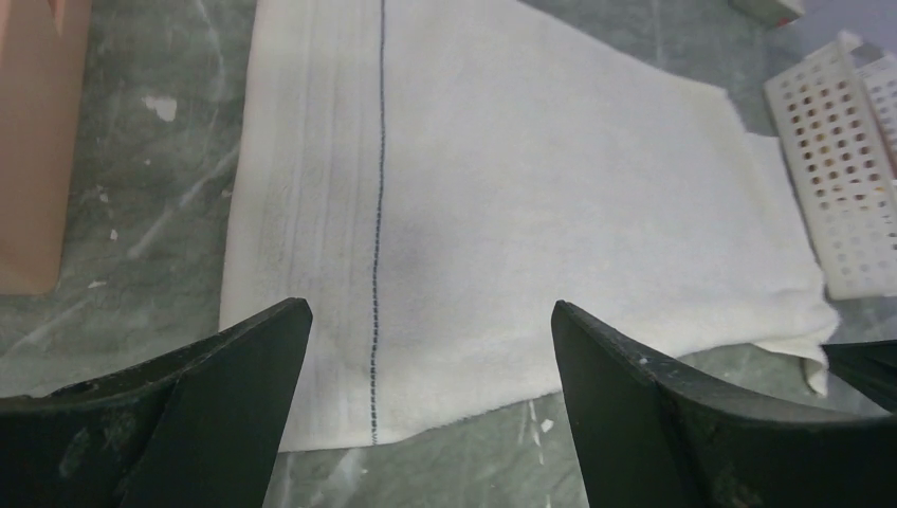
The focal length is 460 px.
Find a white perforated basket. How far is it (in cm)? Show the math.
Position in the image: (836, 152)
Opposite edges: (807, 58), (880, 295)
Apparent size = √((880 - 807)² + (295 - 58)²) = 248 px
Physical size ≈ 27.1 cm
Distance = focal length · physical size / apparent size = 460 · 27.1 / 248 = 50.3 cm
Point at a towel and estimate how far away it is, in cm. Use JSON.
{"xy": [487, 171], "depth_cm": 29.2}
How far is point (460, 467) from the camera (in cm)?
23.7
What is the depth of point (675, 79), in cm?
44.5
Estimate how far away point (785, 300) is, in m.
0.453
